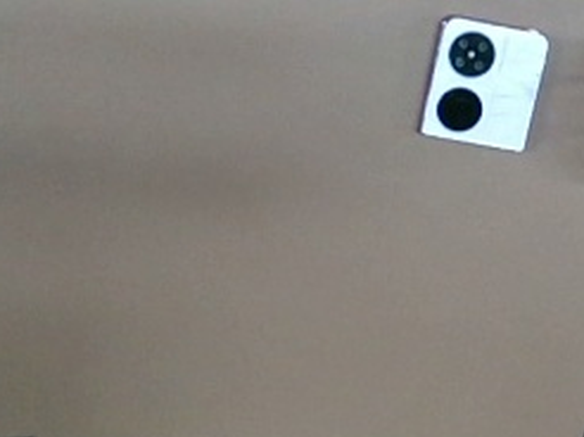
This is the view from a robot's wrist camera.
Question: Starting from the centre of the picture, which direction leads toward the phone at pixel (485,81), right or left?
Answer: right

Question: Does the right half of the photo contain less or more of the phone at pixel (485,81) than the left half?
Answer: more

